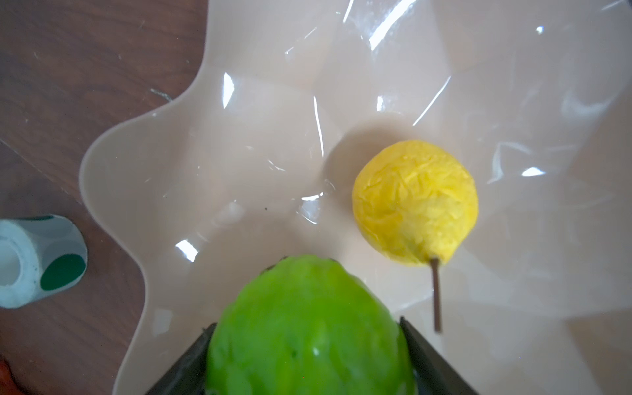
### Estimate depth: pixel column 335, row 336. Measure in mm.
Depth: 63 millimeters.

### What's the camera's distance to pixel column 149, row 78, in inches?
It's roughly 5.8 inches from the lens.

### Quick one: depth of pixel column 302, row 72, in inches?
Depth: 4.0 inches.

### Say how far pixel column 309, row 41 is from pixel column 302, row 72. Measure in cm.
I'd say 1.1 centimeters.

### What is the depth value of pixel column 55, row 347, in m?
Its depth is about 0.167 meters.

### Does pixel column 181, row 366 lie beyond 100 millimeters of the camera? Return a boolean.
false

